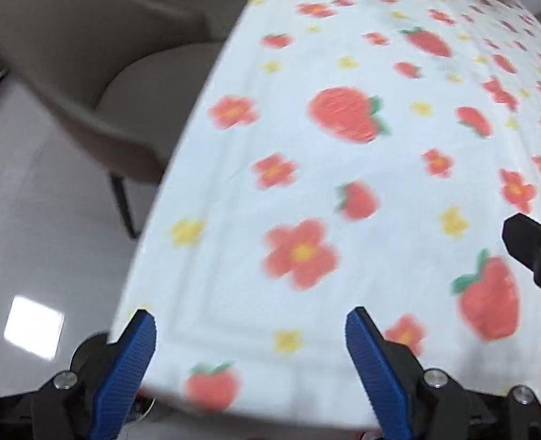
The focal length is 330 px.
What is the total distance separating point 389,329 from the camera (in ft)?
0.72

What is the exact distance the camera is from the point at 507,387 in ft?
0.64

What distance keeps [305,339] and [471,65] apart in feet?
1.50

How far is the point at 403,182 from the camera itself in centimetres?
27.9

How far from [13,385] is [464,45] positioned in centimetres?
147.9

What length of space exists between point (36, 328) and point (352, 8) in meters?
1.21

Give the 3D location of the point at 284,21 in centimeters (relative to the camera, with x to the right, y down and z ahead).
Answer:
(2.3, -27.2, 39.2)

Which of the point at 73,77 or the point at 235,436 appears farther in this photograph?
the point at 235,436

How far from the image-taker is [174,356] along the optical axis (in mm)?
205

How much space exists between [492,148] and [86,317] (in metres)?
1.08

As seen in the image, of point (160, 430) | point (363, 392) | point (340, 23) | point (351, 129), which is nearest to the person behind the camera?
point (363, 392)

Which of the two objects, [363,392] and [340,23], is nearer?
[363,392]

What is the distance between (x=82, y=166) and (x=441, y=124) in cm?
125.2

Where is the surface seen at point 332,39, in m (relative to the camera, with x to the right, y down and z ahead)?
(0.084, -0.235, 0.376)

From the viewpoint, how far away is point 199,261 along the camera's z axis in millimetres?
237

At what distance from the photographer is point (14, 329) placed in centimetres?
82.7

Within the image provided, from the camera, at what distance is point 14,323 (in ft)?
2.75

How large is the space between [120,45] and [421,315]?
0.87 metres

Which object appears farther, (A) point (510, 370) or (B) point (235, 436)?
(B) point (235, 436)

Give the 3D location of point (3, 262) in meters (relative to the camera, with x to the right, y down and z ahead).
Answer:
(-1.014, 0.152, 0.936)

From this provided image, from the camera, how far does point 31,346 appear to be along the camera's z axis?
0.81 metres

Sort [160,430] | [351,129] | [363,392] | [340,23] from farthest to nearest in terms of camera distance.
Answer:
[160,430], [340,23], [351,129], [363,392]

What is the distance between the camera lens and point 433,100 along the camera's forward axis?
0.34 metres
